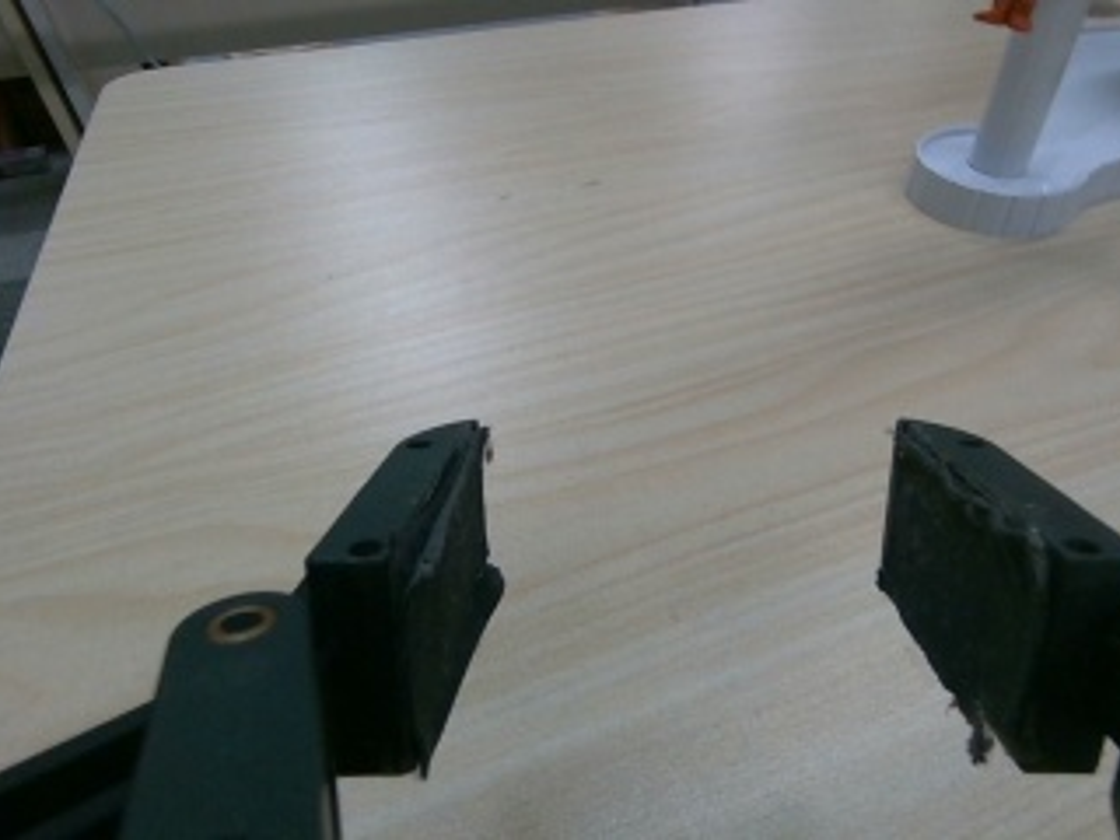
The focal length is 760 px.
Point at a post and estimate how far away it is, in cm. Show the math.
Position in the image: (1027, 89)
Opposite edges: (999, 72), (1054, 94)
Apparent size = √((1054 − 999)² + (94 − 72)²) = 59 px
Physical size ≈ 1.9 cm
Depth = focal length × physical size / apparent size = 760 × 1.9 / 59 = 24.5 cm
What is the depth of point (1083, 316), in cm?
22.3
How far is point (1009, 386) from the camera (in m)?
0.199
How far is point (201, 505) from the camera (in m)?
0.168
